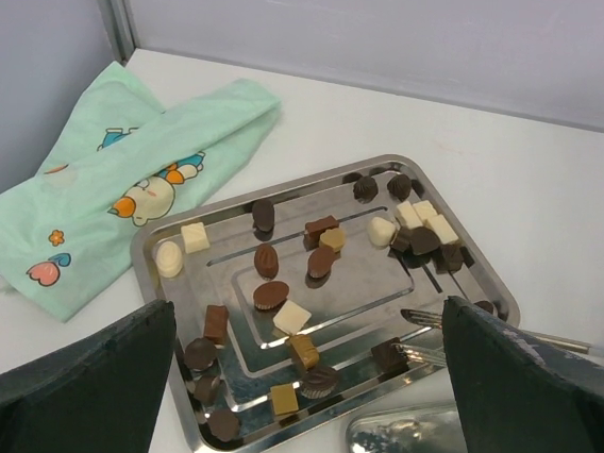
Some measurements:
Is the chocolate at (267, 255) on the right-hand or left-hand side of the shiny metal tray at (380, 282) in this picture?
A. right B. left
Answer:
B
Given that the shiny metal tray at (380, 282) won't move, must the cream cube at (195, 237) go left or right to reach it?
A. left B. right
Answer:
B
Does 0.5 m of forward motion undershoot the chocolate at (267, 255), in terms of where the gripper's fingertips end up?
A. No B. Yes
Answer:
A
